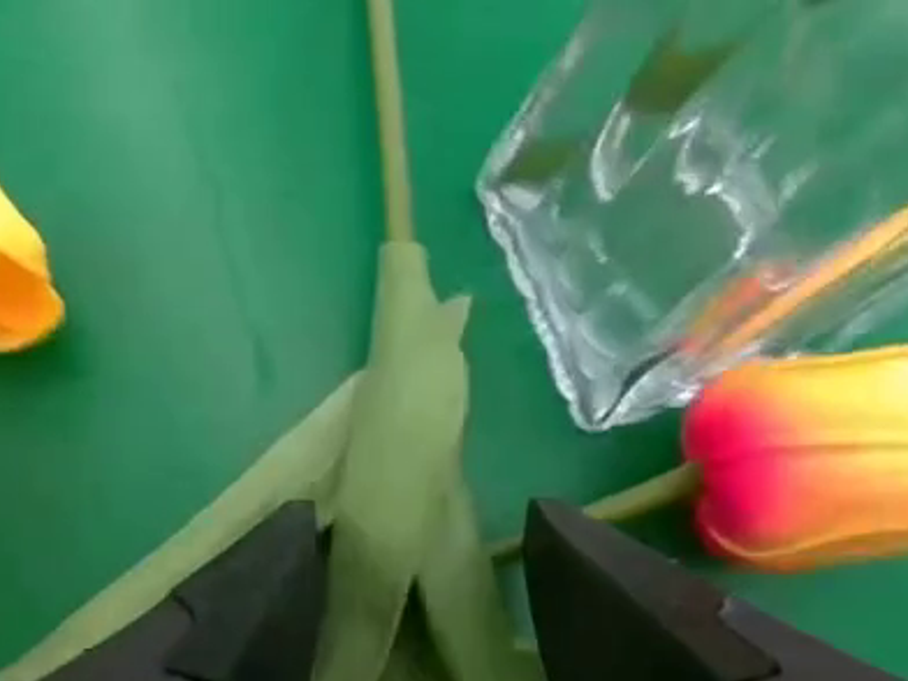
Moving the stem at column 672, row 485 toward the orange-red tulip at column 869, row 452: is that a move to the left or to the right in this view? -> right
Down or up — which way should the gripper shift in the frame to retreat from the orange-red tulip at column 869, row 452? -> down
